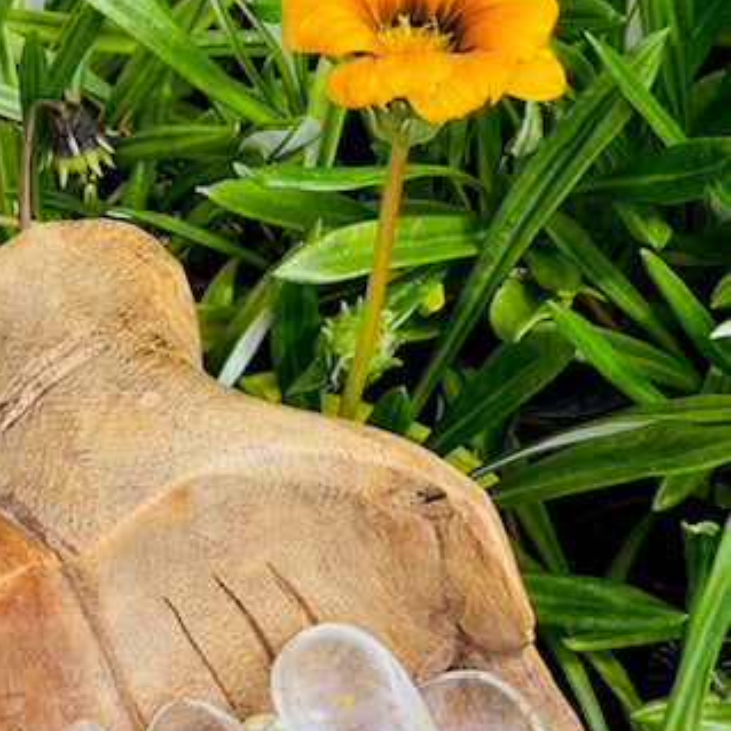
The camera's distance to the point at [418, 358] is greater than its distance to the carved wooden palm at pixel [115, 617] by 0.09 m.
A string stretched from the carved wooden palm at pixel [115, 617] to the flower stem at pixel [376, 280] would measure 0.09 m.
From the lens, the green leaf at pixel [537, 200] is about 0.57 m away.
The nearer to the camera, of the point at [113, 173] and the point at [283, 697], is the point at [283, 697].
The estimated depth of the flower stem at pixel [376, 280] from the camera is 0.53 m.
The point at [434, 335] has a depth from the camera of 0.60 m.
